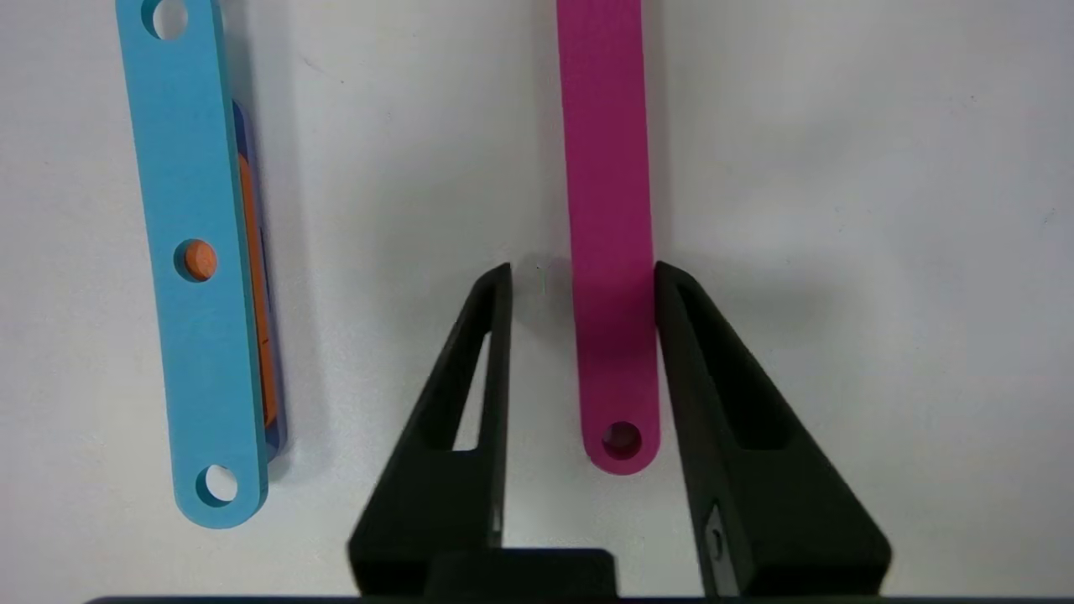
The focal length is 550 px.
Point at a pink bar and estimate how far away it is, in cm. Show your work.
Position in the image: (606, 168)
Endpoints: (569, 238), (651, 234)
Size in the image = √((651 - 569)² + (238 - 234)²) = 82 px
True size ≈ 1.7 cm
Distance from the camera = focal length × true size / size in the image = 550 × 1.7 / 82 = 11.4 cm
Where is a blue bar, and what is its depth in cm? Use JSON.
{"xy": [196, 252], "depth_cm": 11.9}
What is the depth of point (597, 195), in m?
0.12
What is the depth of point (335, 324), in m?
0.13
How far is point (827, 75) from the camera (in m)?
0.12
